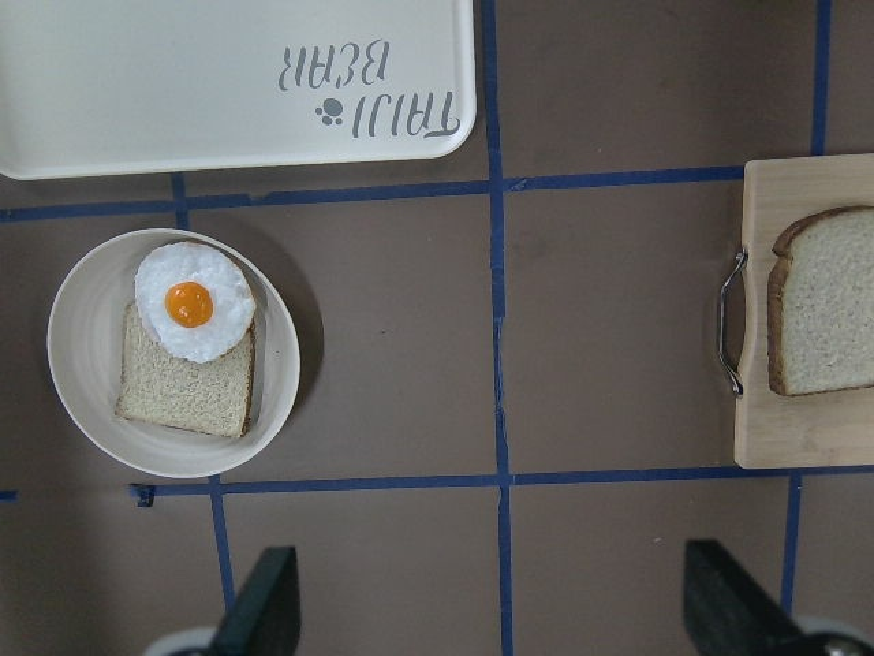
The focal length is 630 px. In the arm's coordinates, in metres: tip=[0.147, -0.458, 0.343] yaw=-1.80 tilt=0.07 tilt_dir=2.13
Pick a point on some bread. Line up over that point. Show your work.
Bread: at (168, 390)
Spot straight below the gripper: (478, 337)
Error right in the picture ≈ -0.249 m
Error up in the picture ≈ -0.038 m
Picture right, in the arm's axes = (cos(yaw), sin(yaw)) = (cos(-1.80), sin(-1.80)) = (-0.227, -0.974)
Picture up, in the arm's axes = (-sin(yaw), cos(yaw)) = (0.974, -0.227)
Move = error right × picture right + error up × picture up = -0.249 × (-0.227, -0.974) + (-0.038) × (0.974, -0.227) = (0.020, 0.251) m
New position = tip + move = (0.147, -0.458) + (0.020, 0.251) = (0.167, -0.207) m
Distance to move = √(0.020² + 0.251²) = 0.252 m
Lined up to begin with (within 0.02 m)? 0.252 ≥ 0.02, so no
